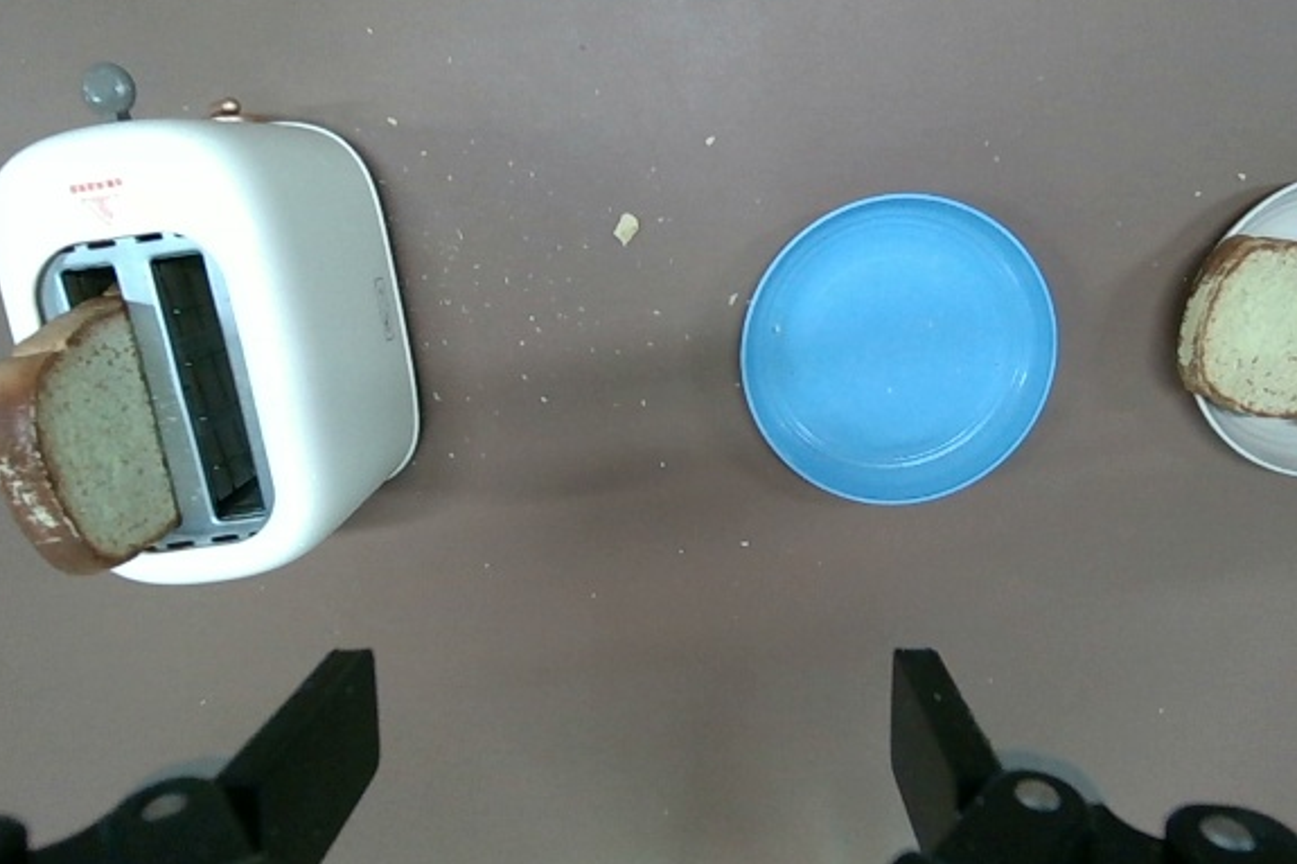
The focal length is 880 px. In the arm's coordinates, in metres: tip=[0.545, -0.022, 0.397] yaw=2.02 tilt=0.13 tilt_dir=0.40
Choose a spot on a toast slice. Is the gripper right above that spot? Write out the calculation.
Toast slice: at (71, 434)
Spot straight below the gripper: (680, 295)
Gap right in the picture ≈ -0.244 m
Gap up in the picture ≈ -0.013 m
Picture right, in the arm's axes = (cos(yaw), sin(yaw)) = (cos(2.02), sin(2.02)) = (-0.434, 0.901)
Picture up, in the arm's axes = (-sin(yaw), cos(yaw)) = (-0.901, -0.434)
Move = gap right × picture right + gap up × picture up = -0.244 × (-0.434, 0.901) + (-0.013) × (-0.901, -0.434) = (0.118, -0.214) m
Goal = tip + move = (0.545, -0.022) + (0.118, -0.214) = (0.663, -0.236) m
Length of the move = √(0.118² + (-0.214)²) = 0.244 m
Lined up (within 0.02 m)? 0.244 ≥ 0.02, so no
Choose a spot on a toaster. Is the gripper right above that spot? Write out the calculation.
Toaster: at (237, 235)
Spot straight below the gripper: (680, 295)
Gap right in the picture ≈ -0.195 m
Gap up in the picture ≈ 0.060 m
Picture right, in the arm's axes = (cos(yaw), sin(yaw)) = (cos(2.02), sin(2.02)) = (-0.434, 0.901)
Picture up, in the arm's axes = (-sin(yaw), cos(yaw)) = (-0.901, -0.434)
Move = gap right × picture right + gap up × picture up = -0.195 × (-0.434, 0.901) + 0.060 × (-0.901, -0.434) = (0.031, -0.202) m
Goal = tip + move = (0.545, -0.022) + (0.031, -0.202) = (0.576, -0.224) m
Length of the move = √(0.031² + (-0.202)²) = 0.204 m
Lined up (within 0.02 m)? 0.204 ≥ 0.02, so no
